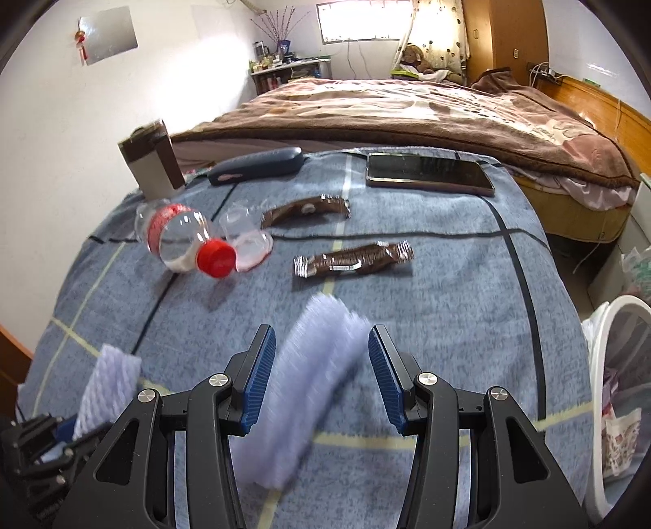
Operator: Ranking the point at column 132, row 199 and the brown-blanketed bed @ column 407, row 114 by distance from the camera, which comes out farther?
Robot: brown-blanketed bed @ column 407, row 114
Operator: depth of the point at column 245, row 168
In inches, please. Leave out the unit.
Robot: 12.5
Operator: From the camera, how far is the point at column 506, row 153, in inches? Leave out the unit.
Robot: 18.2
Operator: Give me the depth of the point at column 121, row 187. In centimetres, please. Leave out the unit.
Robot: 99.3
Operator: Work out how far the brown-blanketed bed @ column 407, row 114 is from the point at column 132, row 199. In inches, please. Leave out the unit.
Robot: 32.1
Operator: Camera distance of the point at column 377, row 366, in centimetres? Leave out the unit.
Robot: 10.1
